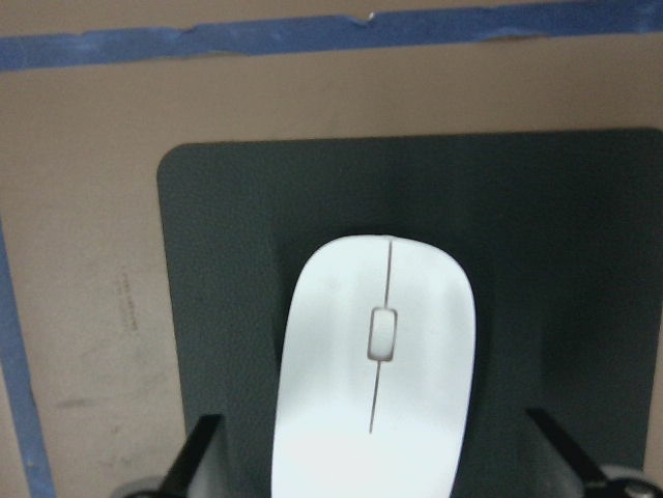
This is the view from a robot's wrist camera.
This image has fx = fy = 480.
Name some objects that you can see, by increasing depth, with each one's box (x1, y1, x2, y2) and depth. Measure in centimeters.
- white computer mouse: [271, 236, 475, 498]; 14.2 cm
- black mouse pad: [158, 130, 663, 498]; 15.5 cm

